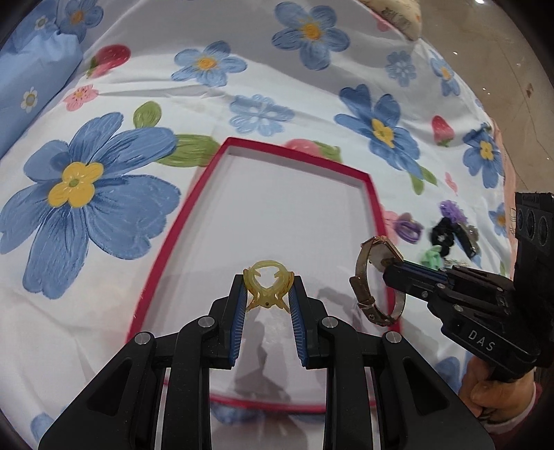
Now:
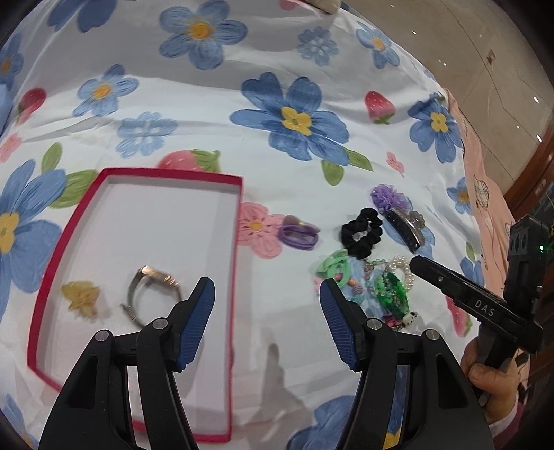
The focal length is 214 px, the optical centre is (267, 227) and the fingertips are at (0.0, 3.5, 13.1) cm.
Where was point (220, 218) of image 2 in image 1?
[353, 207]
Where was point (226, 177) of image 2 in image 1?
[355, 171]
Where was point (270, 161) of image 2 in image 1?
[374, 165]
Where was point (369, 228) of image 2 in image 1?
[445, 233]
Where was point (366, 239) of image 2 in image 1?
[446, 241]
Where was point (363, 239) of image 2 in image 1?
[444, 241]
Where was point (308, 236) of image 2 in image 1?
[413, 232]
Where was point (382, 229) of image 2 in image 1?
[453, 236]
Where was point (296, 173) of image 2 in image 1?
[394, 179]
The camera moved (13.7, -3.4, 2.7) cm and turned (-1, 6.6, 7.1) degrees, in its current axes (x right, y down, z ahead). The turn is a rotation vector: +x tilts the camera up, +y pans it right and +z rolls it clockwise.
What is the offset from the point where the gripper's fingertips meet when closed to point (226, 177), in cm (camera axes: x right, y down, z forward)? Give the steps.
Same point in image 1: (355, 171)
Lens distortion: too large to triangulate
Depth ≈ 26.8 cm
Right of the camera ≈ -5.3 cm
Down from the camera ≈ -6.6 cm
From the fingertips = (right, down, depth) − fingertips = (-5.3, -6.6, 26.8) − (0.0, 3.5, 13.1) = (-5.3, -10.1, 13.7) cm
Between the fingers? no
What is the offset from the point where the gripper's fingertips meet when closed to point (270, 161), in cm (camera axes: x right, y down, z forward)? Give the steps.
Same point in image 1: (374, 165)
Lens distortion: too large to triangulate
Depth ≈ 33.3 cm
Right of the camera ≈ 0.6 cm
Down from the camera ≈ -10.6 cm
From the fingertips = (right, down, depth) − fingertips = (0.6, -10.6, 33.3) − (0.0, 3.5, 13.1) = (0.6, -14.1, 20.2) cm
Between the fingers? no
